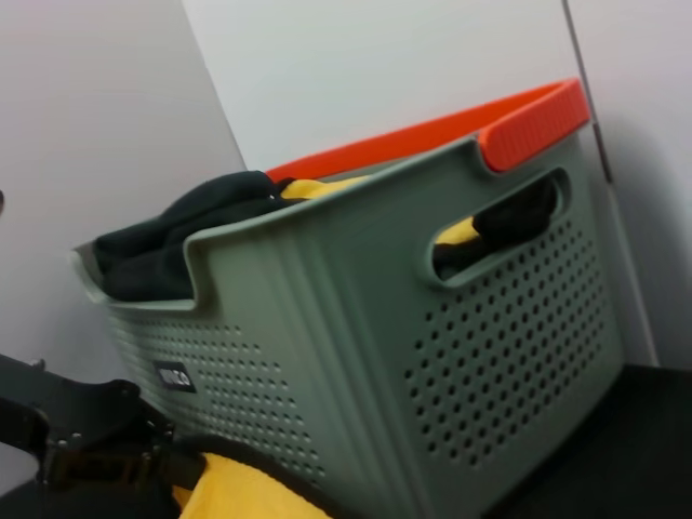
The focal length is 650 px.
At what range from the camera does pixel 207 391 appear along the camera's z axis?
0.394m

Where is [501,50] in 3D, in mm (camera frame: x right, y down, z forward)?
(105, -150, 468)

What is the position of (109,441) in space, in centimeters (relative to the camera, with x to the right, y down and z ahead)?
(-12.9, 9.6, 35.1)

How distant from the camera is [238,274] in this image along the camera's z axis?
0.307m

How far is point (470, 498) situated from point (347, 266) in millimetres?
145

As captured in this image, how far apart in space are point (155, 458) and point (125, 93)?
1.473ft

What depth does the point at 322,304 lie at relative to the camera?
290 millimetres

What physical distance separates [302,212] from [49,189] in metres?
0.454

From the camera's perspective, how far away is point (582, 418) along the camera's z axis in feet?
1.290

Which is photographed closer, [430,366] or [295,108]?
[430,366]

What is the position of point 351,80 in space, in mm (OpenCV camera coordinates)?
(-1, -162, 585)

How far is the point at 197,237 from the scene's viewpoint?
1.007ft

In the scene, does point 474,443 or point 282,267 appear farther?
point 474,443

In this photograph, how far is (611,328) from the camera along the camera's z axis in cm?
41.1

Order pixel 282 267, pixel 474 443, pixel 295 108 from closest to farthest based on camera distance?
pixel 282 267, pixel 474 443, pixel 295 108

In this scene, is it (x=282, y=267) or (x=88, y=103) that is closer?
(x=282, y=267)

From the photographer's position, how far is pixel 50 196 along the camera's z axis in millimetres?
635

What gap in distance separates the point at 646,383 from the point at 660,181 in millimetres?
128

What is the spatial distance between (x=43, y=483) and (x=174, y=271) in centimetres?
12.8

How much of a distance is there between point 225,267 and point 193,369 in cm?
11.2

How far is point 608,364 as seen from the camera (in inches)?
16.10

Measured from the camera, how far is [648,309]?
459 mm

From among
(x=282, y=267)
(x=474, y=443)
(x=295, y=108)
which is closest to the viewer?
(x=282, y=267)
